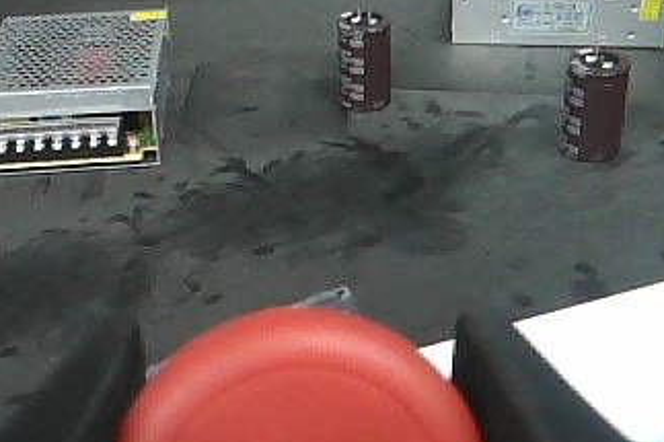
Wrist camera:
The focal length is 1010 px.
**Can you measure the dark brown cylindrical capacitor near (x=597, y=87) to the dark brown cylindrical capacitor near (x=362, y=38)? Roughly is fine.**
roughly 5 inches

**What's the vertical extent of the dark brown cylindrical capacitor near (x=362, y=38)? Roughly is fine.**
roughly 2 inches

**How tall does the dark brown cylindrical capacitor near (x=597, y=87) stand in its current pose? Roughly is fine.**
roughly 2 inches

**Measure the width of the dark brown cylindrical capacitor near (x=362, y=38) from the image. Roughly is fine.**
roughly 1 inch

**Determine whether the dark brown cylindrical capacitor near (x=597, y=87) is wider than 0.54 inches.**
yes

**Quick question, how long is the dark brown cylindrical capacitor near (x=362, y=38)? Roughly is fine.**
roughly 2 inches

